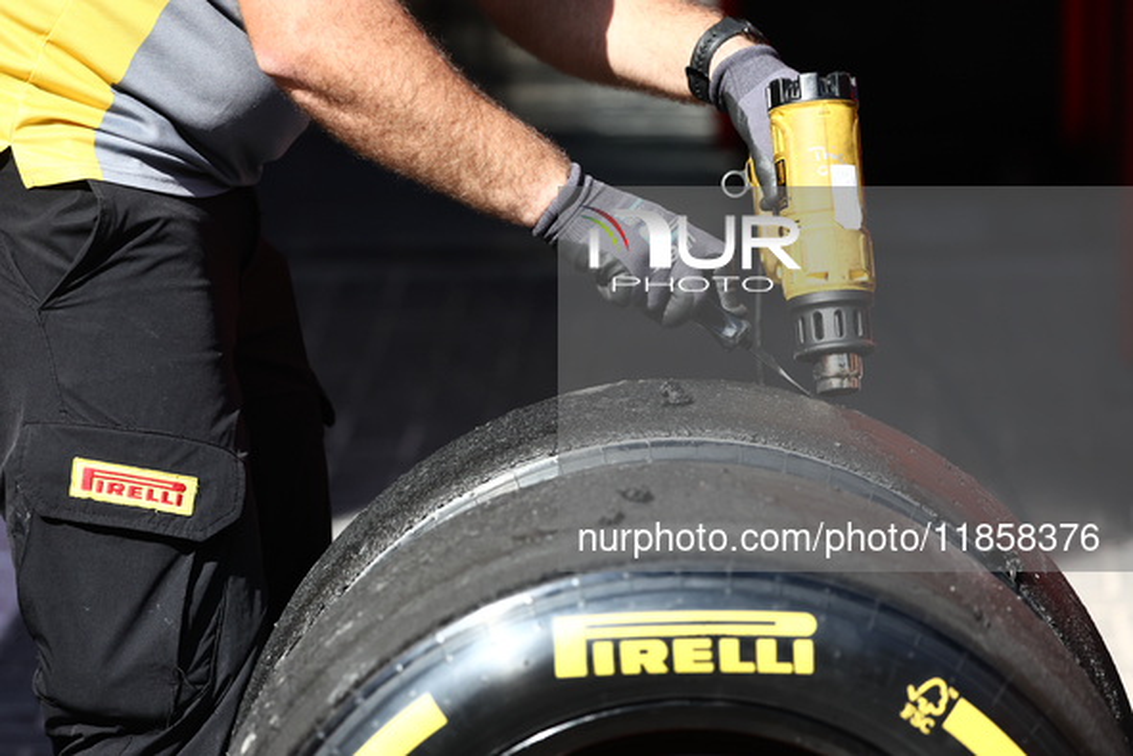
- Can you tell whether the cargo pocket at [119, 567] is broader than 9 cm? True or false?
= true
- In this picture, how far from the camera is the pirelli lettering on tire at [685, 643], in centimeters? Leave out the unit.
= 115.4
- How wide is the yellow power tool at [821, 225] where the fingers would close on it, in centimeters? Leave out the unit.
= 8.3
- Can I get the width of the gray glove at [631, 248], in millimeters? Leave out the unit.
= 82
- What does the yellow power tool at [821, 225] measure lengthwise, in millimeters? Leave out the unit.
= 244
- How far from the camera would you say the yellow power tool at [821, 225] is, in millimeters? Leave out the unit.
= 1398
